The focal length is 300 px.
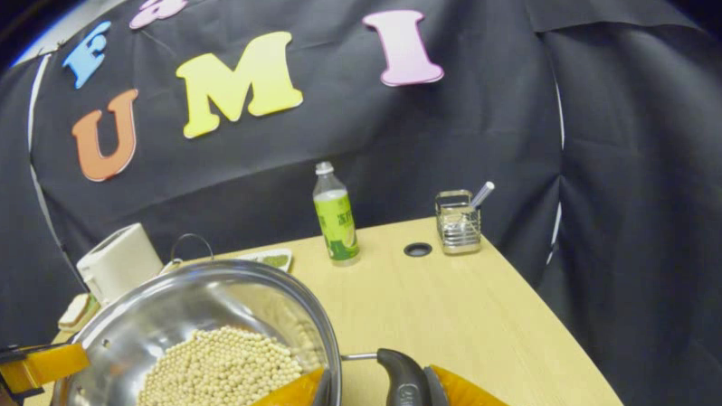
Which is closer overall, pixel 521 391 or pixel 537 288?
pixel 521 391

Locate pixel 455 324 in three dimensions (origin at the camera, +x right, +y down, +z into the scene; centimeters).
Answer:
(12.5, 17.6, 33.4)

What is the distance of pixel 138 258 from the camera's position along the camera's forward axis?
0.58 metres

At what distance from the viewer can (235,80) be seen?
716 millimetres

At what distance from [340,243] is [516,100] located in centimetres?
69.3

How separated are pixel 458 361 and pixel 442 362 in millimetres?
18

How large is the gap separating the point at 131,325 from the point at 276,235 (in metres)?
0.62

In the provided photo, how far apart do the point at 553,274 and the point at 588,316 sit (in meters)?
0.24

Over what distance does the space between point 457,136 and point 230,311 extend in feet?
2.45

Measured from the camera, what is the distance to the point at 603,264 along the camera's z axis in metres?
0.60

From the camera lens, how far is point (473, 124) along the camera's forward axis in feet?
2.50

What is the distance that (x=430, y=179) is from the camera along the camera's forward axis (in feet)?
2.64

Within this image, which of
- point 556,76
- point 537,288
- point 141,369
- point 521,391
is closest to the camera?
point 141,369

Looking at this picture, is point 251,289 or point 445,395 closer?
point 445,395

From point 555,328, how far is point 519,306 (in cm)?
6.9

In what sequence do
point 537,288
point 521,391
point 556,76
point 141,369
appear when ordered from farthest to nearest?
point 537,288
point 556,76
point 521,391
point 141,369

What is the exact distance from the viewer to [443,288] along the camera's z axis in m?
0.42

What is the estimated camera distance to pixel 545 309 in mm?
315

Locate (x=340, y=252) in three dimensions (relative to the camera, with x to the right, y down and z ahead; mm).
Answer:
(-39, 106, 540)

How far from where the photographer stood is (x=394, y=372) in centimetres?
11.1

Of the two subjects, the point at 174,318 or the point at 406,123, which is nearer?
the point at 174,318

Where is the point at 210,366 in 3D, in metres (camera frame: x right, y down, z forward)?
(-0.132, 0.148, 0.184)

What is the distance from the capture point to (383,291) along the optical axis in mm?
440
